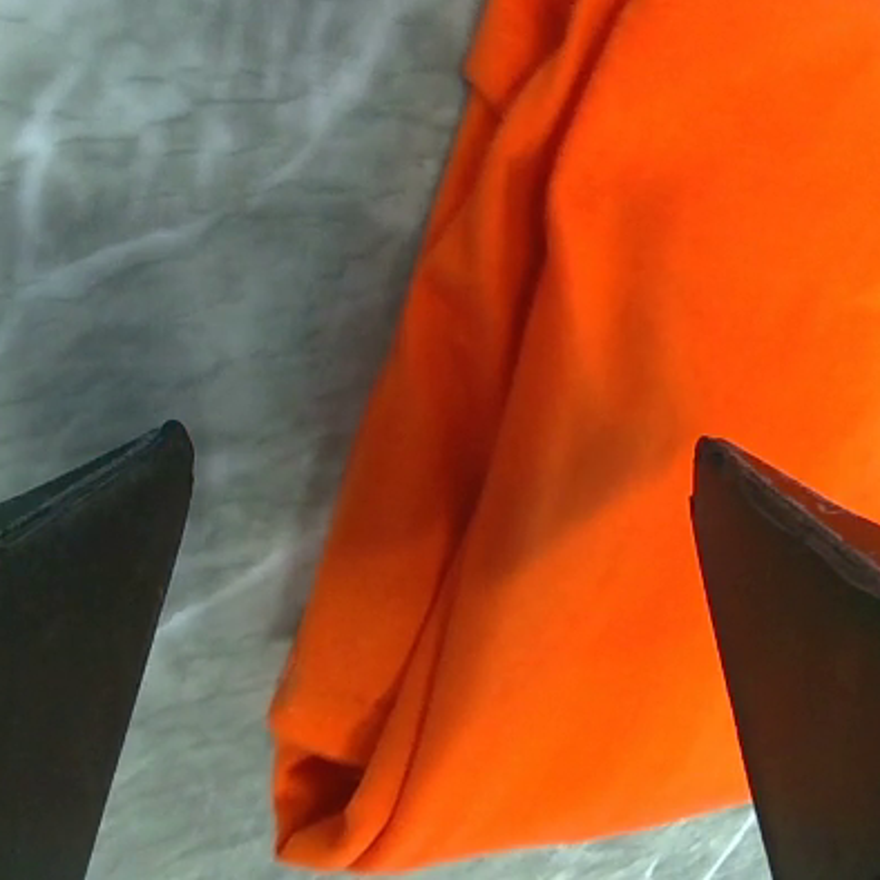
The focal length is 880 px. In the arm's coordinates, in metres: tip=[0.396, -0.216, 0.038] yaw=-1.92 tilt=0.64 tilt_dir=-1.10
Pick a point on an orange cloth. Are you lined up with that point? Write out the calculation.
Orange cloth: pixel (756, 208)
Going straight down, the gripper lands at: (435, 450)
Error right in the image ≈ 0.056 m
Error up in the image ≈ 0.039 m
Image right, in the arm's axes = (cos(yaw), sin(yaw)) = (cos(-1.92), sin(-1.92)) = (-0.342, -0.940)
Image up, in the arm's axes = (-sin(yaw), cos(yaw)) = (0.940, -0.342)
Move = error right × image right + error up × image up = 0.056 × (-0.342, -0.940) + 0.039 × (0.940, -0.342) = (0.018, -0.066) m
New position = tip + move = (0.396, -0.216) + (0.018, -0.066) = (0.414, -0.282) m
Length of the move = √(0.018² + (-0.066)²) = 0.068 m
Lined up (within 0.02 m)? 0.068 ≥ 0.02, so no
